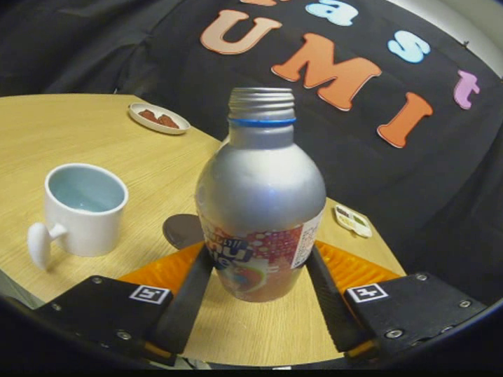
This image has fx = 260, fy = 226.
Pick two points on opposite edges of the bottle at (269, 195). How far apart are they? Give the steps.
Actual span ≈ 5.5 cm
Edge pixels: (201, 175), (322, 211)
Span in the image = √((322 - 201)² + (211 - 175)²) = 126 px
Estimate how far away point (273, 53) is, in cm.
71.1
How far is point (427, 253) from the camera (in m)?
0.806
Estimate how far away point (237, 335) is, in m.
0.164
